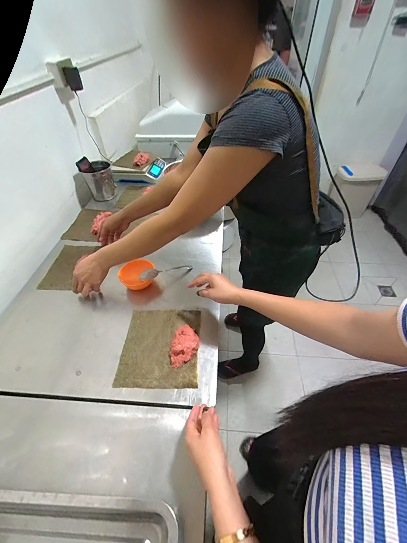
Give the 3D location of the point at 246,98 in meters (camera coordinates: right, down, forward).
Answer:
(0.075, -0.304, 0.421)

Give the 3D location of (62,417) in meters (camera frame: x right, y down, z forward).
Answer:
(-0.297, 0.308, 0.506)

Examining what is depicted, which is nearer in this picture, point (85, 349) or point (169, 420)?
point (169, 420)

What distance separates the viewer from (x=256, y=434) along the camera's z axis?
111.9 centimetres

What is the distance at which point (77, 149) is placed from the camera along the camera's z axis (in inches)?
41.18

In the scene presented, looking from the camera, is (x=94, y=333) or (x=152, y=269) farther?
(x=152, y=269)

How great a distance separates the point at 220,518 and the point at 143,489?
0.639 feet

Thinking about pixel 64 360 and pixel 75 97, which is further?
pixel 75 97

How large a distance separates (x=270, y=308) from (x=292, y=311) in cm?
4.7

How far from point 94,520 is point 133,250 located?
520 millimetres

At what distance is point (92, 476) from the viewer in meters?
0.433

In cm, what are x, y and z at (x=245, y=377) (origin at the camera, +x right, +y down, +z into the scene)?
(22.4, 56.5, 128.0)

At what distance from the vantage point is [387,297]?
161.7cm

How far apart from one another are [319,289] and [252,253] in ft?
4.734

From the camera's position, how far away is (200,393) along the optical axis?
511 mm

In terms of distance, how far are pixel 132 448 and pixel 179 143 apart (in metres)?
1.474

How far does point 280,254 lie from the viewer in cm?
74.7

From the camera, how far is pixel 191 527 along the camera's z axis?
39.0 centimetres

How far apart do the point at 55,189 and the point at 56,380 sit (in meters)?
0.791

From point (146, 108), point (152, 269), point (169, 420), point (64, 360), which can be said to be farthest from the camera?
point (146, 108)

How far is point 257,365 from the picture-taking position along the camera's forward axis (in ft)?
4.318

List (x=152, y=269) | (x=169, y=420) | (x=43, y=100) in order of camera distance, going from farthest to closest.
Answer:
(x=43, y=100), (x=152, y=269), (x=169, y=420)

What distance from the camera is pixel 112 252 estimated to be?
2.049ft
